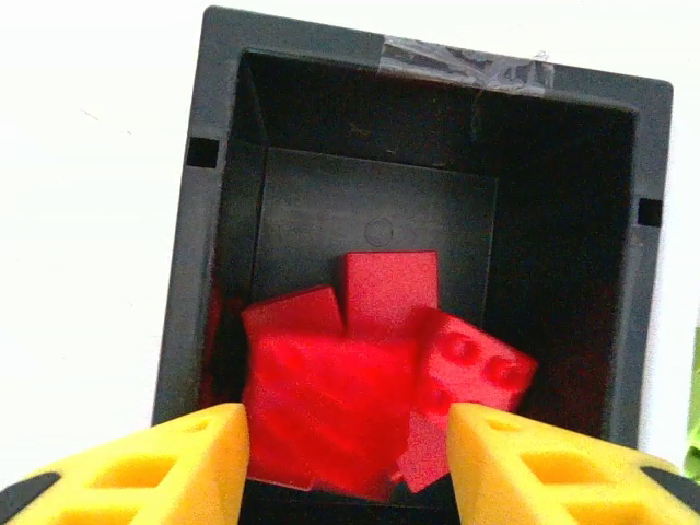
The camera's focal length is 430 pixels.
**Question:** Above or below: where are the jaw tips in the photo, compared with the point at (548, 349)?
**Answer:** Below

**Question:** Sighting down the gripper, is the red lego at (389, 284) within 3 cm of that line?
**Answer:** Yes

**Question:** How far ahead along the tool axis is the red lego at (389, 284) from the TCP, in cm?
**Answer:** Roughly 6.1 cm

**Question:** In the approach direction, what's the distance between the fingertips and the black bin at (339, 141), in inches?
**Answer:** Roughly 3.7 in

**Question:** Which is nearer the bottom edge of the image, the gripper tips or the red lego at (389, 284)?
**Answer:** The gripper tips

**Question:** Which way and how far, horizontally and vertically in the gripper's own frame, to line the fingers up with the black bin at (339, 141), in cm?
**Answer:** Left: 0.2 cm and up: 4.3 cm

